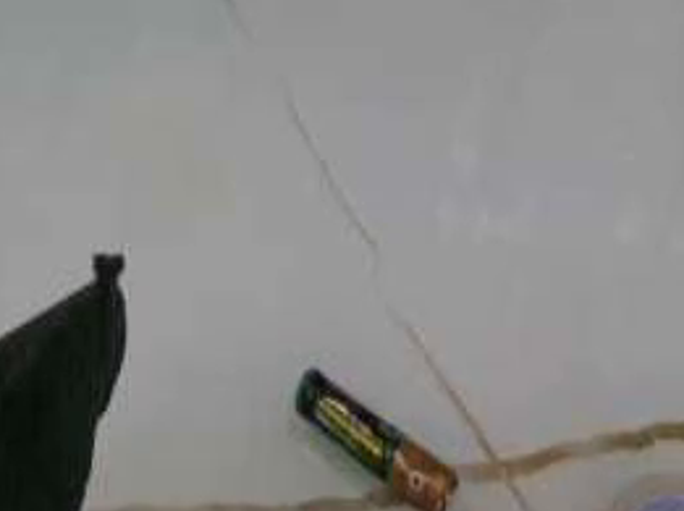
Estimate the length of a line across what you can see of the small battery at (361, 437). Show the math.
Real span ≈ 4.4 cm
Edges: (296, 389), (450, 503)
Span in pixels = √((450 - 296)² + (503 - 389)²) = 192 px
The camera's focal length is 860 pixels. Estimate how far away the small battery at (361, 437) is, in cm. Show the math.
Depth = focal length · real span / span in pixels = 860 · 4.4 / 192 = 19.7 cm
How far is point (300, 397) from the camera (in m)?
0.211
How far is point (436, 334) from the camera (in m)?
0.232
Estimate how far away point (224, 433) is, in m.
0.215
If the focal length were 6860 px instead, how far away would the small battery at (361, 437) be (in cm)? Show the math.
Depth = focal length · real span / span in pixels = 6860 · 4.4 / 192 = 157.2 cm
